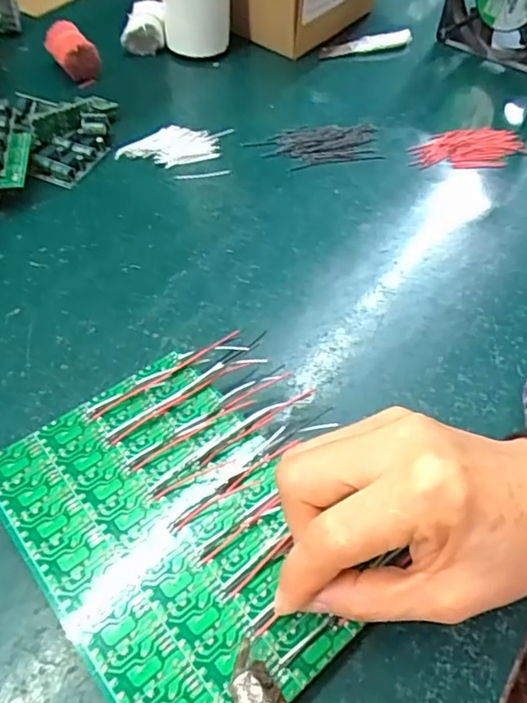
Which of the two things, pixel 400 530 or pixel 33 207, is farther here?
pixel 33 207

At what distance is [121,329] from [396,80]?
0.403 metres

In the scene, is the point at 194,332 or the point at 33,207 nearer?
the point at 194,332

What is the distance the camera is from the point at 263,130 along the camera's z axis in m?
0.485

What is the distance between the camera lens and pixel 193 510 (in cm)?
26.1

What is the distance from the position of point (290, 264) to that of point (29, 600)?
252mm

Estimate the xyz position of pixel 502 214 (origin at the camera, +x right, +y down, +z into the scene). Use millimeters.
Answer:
(183, -104, 428)

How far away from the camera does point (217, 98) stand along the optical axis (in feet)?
1.702

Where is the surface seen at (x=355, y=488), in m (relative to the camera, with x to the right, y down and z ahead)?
(0.034, 0.051, 0.209)

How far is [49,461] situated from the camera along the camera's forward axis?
272mm

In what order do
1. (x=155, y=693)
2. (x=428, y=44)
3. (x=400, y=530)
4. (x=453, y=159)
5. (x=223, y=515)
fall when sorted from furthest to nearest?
(x=428, y=44) > (x=453, y=159) > (x=223, y=515) > (x=155, y=693) > (x=400, y=530)

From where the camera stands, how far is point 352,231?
411 millimetres

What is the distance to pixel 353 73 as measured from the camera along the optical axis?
0.559 m

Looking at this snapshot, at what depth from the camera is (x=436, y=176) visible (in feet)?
1.499

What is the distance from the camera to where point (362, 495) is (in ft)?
0.659

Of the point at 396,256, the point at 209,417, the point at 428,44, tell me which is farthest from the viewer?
the point at 428,44

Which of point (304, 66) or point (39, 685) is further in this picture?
point (304, 66)

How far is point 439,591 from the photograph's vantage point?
0.666 ft

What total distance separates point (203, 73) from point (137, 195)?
0.647 ft

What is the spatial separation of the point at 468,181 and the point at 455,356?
0.187m

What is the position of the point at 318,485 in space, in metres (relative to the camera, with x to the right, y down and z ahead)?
(0.021, 0.050, 0.211)

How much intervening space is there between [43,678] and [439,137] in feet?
1.555

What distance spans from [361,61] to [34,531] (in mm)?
536
